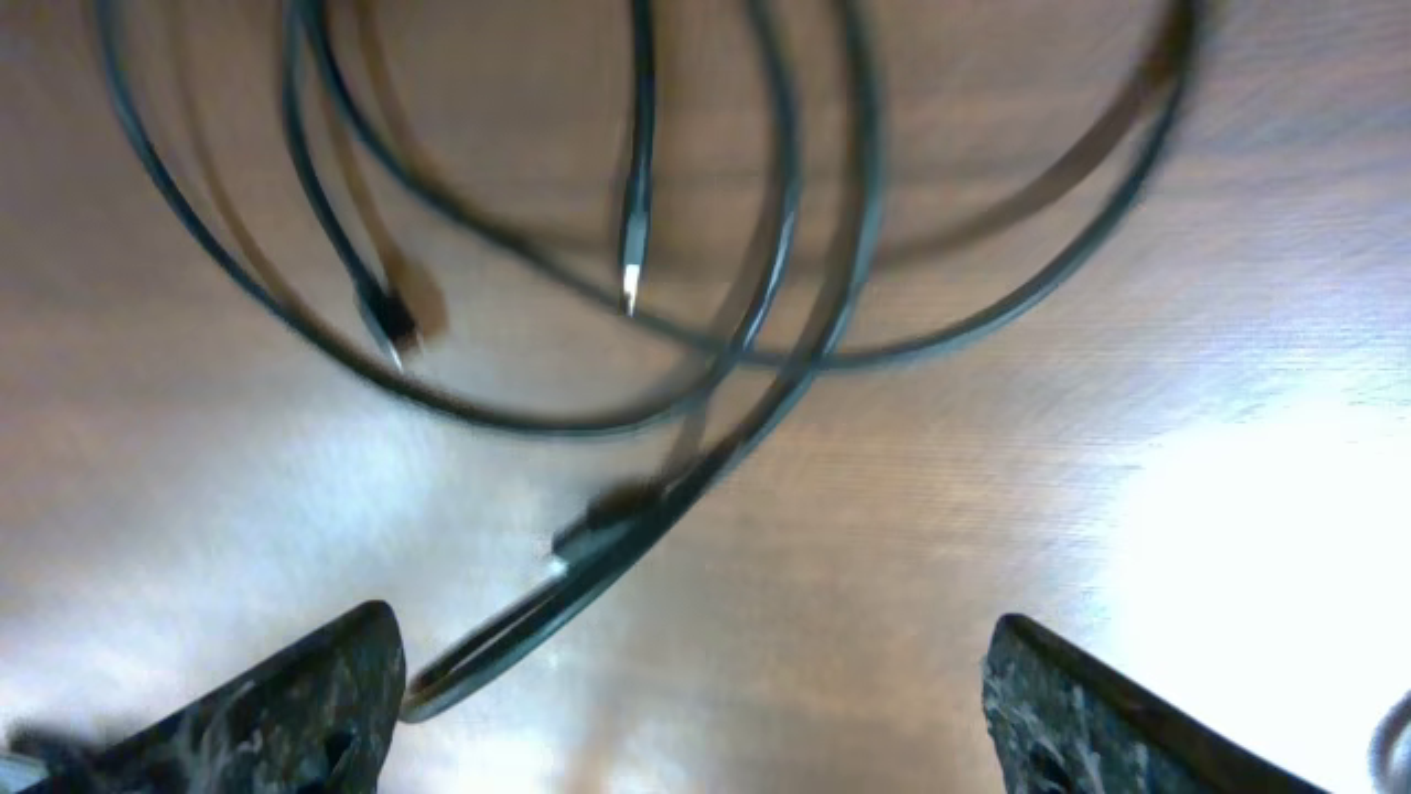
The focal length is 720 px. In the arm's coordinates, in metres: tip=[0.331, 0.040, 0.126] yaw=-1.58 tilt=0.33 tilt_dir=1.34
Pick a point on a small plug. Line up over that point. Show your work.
Small plug: at (384, 309)
Where the gripper would land: (843, 362)
Error right in the image ≈ -0.163 m
Error up in the image ≈ 0.004 m
Image right, in the arm's axes = (cos(yaw), sin(yaw)) = (cos(-1.58), sin(-1.58)) = (-0.009, -1.000)
Image up, in the arm's axes = (-sin(yaw), cos(yaw)) = (1.000, -0.009)
Move = error right × image right + error up × image up = -0.163 × (-0.009, -1.000) + 0.004 × (1.000, -0.009) = (0.005, 0.163) m
Goal = tip + move = (0.331, 0.040) + (0.005, 0.163) = (0.336, 0.203) m
Distance to move = √(0.005² + 0.163²) = 0.163 m
Lined up before moving (within 0.02 m)? 0.163 ≥ 0.02, so no
